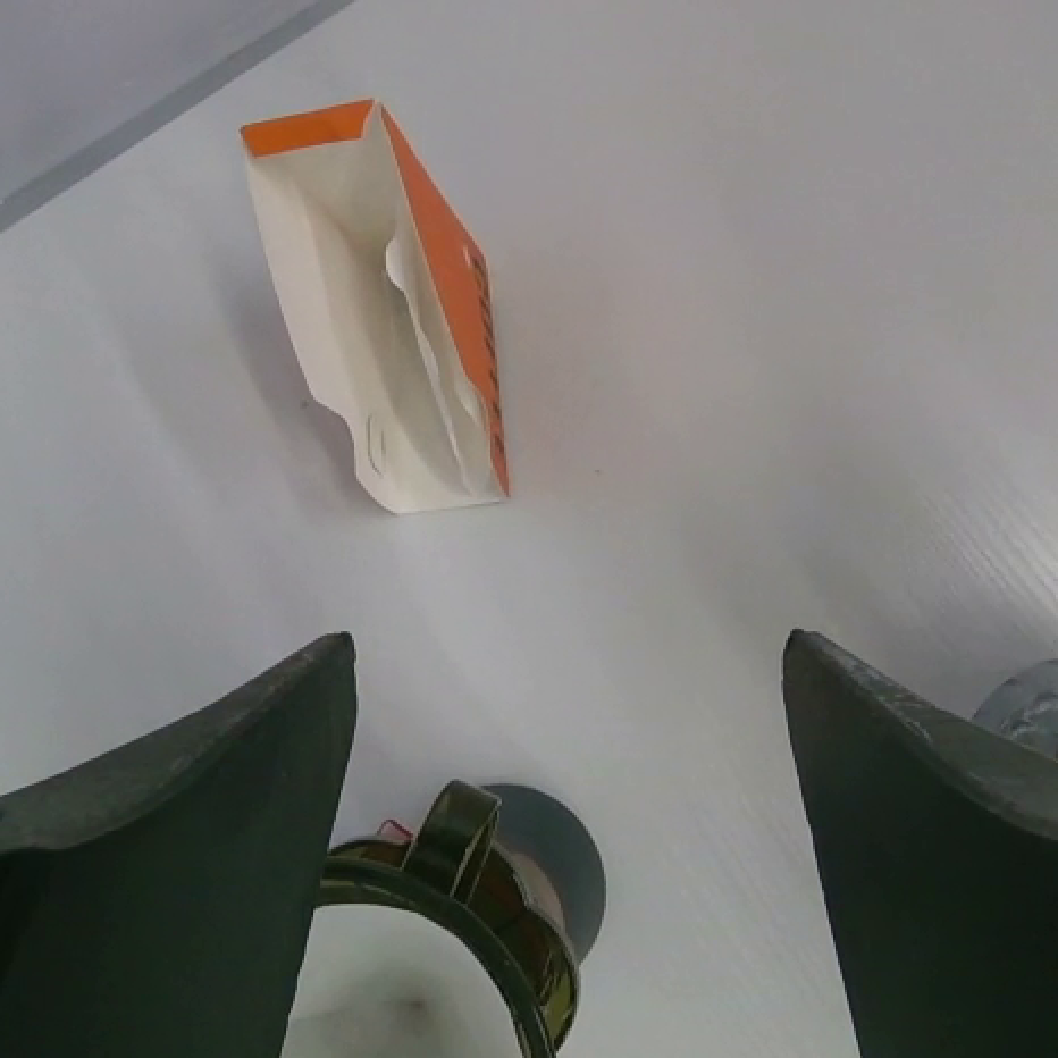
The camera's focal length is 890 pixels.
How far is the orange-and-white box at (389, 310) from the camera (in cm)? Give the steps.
Actual size ≈ 17.7 cm
Opposite edges: (334, 106), (443, 507)
Apparent size = √((443 − 334)² + (507 − 106)²) = 416 px
Distance = focal length × actual size / apparent size = 890 × 17.7 / 416 = 37.9 cm
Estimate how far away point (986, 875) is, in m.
0.077
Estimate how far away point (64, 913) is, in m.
0.066
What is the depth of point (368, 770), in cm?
40.9
